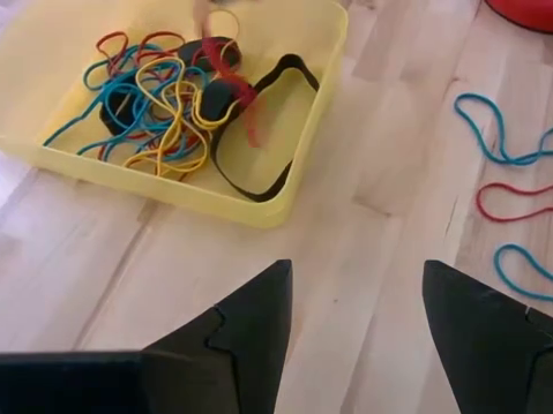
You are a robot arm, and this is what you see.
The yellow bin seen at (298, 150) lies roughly 178 mm from the fingertips.
